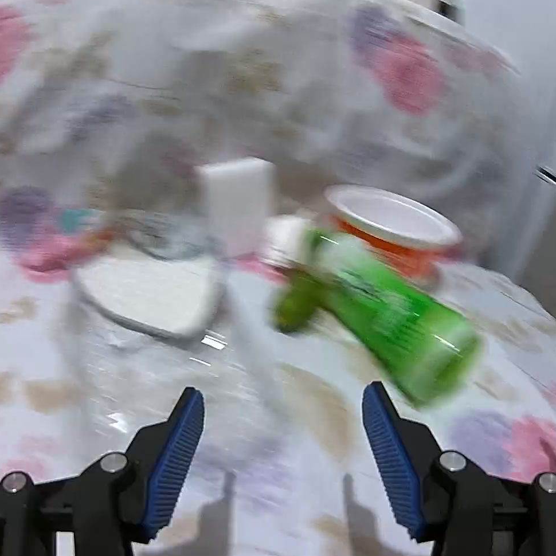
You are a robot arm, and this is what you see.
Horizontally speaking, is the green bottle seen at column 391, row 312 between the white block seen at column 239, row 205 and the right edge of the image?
yes
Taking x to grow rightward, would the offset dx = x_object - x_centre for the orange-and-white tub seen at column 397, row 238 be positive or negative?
positive
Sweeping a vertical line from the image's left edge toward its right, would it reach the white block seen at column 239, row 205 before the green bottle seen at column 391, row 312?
yes
